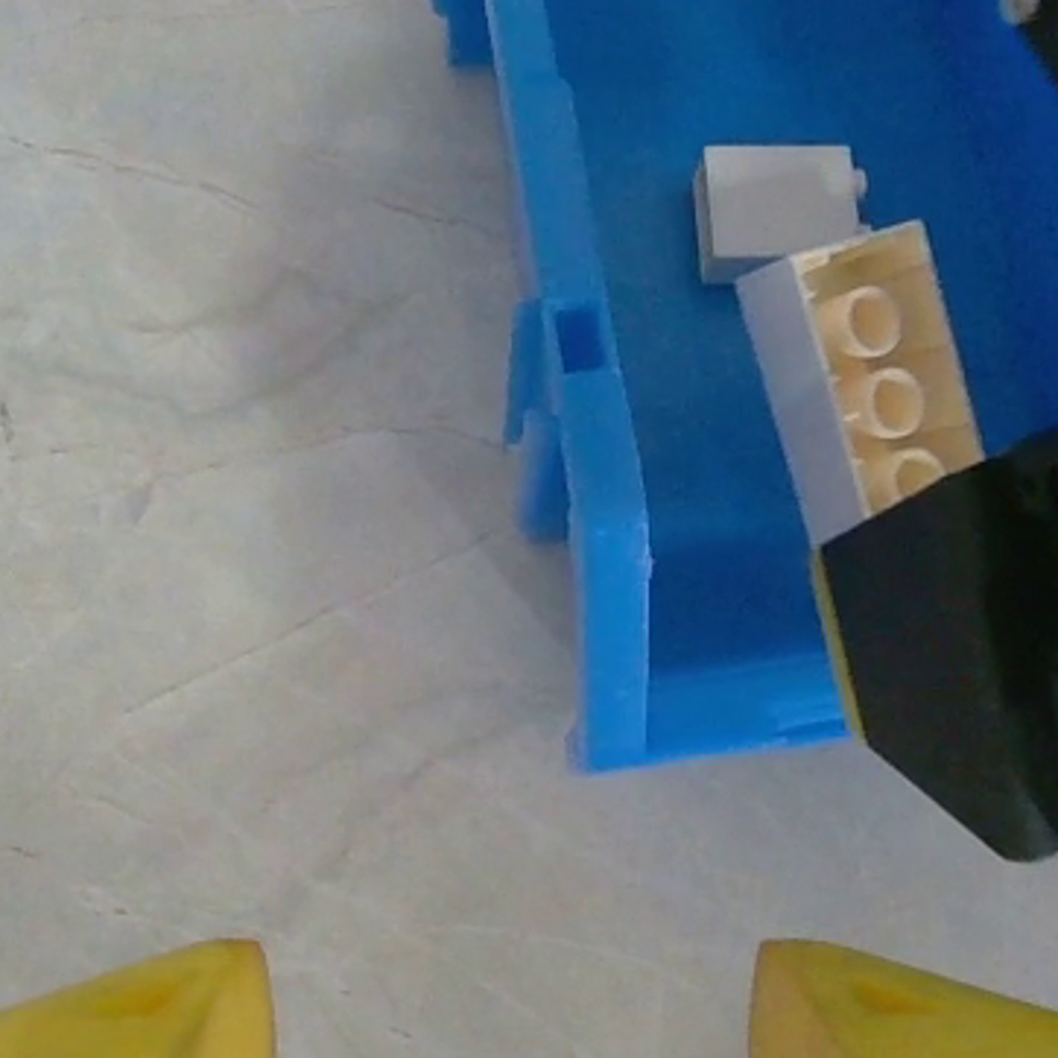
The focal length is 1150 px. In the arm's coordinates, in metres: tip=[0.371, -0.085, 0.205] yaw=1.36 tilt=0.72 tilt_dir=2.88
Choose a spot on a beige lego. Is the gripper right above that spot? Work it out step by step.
Beige lego: at (851, 331)
Going straight down, the gripper lands at: (468, 924)
Error right in the picture ≈ 0.069 m
Error up in the picture ≈ 0.109 m
Picture right, in the arm's axes = (cos(yaw), sin(yaw)) = (cos(1.36), sin(1.36)) = (0.209, 0.978)
Picture up, in the arm's axes = (-sin(yaw), cos(yaw)) = (-0.978, 0.209)
Move = error right × picture right + error up × picture up = 0.069 × (0.209, 0.978) + 0.109 × (-0.978, 0.209) = (-0.092, 0.090) m
Goal = tip + move = (0.371, -0.085) + (-0.092, 0.090) = (0.279, 0.005) m
Distance to move = √((-0.092)² + 0.090²) = 0.129 m
Lined up (within 0.02 m)? 0.129 ≥ 0.02, so no
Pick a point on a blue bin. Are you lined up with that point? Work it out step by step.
Blue bin: at (664, 13)
Going straight down, the gripper lands at: (468, 924)
Error right in the picture ≈ 0.054 m
Error up in the picture ≈ 0.247 m
Picture right, in the arm's axes = (cos(yaw), sin(yaw)) = (cos(1.36), sin(1.36)) = (0.209, 0.978)
Picture up, in the arm's axes = (-sin(yaw), cos(yaw)) = (-0.978, 0.209)
Move = error right × picture right + error up × picture up = 0.054 × (0.209, 0.978) + 0.247 × (-0.978, 0.209) = (-0.230, 0.104) m
Goal = tip + move = (0.371, -0.085) + (-0.230, 0.104) = (0.141, 0.019) m
Distance to move = √((-0.230)² + 0.104²) = 0.252 m
Lined up (within 0.02 m)? 0.252 ≥ 0.02, so no
